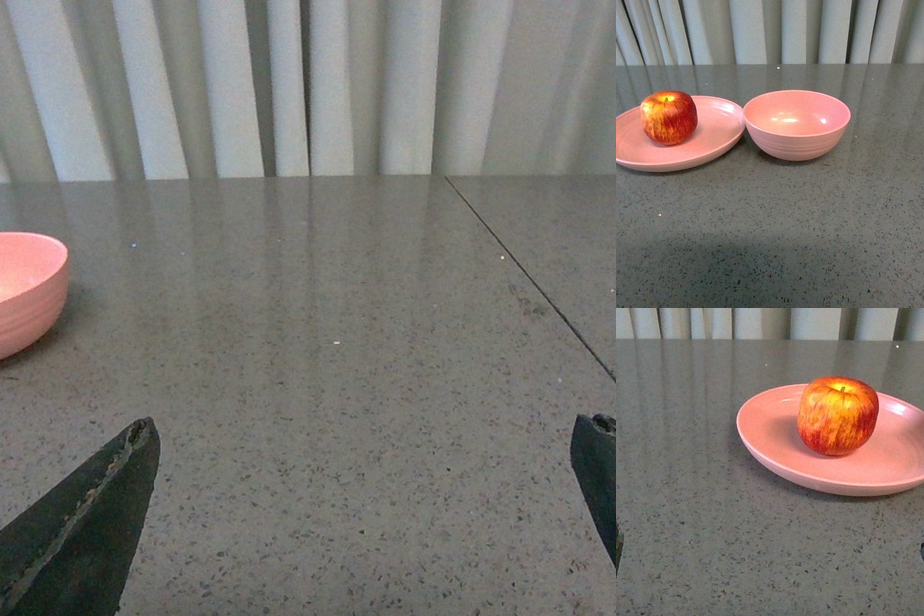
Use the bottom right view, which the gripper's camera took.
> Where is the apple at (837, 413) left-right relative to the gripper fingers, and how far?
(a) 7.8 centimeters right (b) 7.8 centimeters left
a
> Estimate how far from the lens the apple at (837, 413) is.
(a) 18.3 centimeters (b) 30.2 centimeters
b
